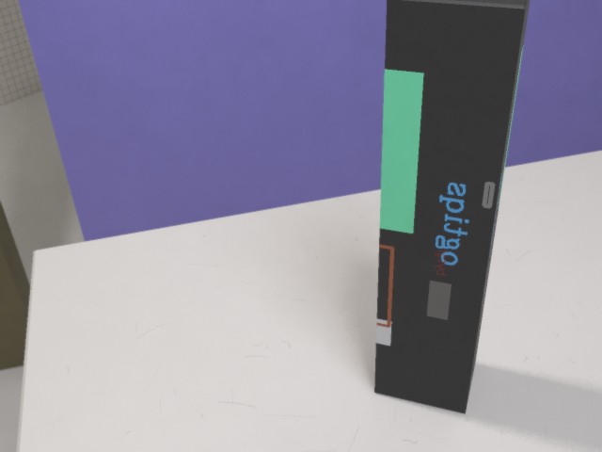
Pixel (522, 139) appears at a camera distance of 86.0 cm.
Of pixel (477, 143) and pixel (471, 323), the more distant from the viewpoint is pixel (471, 323).
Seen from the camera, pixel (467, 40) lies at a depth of 22.7 cm.
